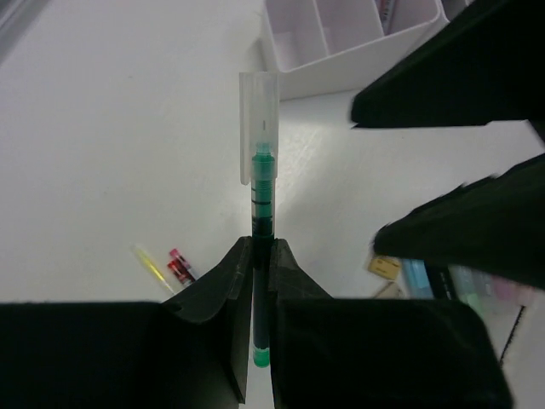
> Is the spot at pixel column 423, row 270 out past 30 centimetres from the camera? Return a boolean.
true
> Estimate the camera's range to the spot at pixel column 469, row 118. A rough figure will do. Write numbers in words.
fourteen centimetres
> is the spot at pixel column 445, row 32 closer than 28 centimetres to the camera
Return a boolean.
true
